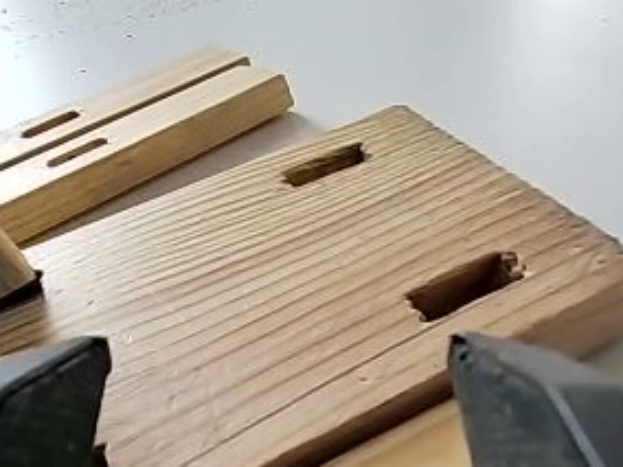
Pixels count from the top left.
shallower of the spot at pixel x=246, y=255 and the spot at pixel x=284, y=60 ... the spot at pixel x=246, y=255
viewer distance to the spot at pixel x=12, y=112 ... 38 centimetres
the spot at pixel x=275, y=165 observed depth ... 25 centimetres
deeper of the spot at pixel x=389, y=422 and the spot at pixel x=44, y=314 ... the spot at pixel x=44, y=314
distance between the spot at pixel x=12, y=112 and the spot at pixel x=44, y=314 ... 22 centimetres
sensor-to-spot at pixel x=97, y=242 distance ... 23 centimetres
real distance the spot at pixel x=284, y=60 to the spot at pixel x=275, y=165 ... 16 centimetres
